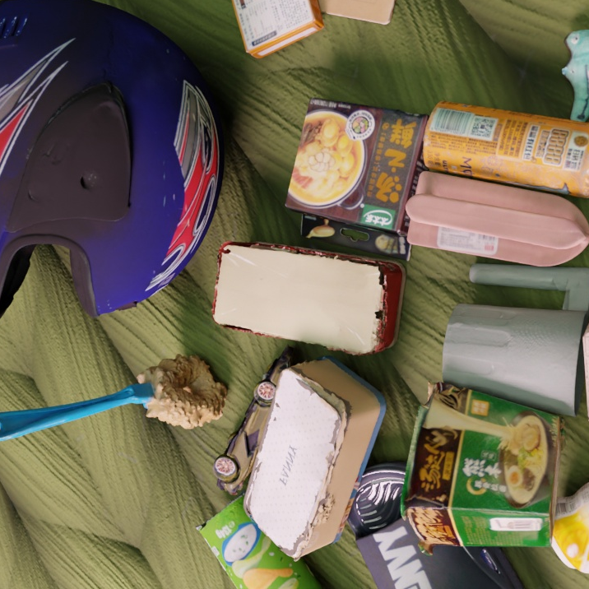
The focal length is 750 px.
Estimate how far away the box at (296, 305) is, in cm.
69.1
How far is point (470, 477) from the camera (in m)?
0.537
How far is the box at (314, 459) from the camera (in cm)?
67.3
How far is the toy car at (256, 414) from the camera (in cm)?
72.4
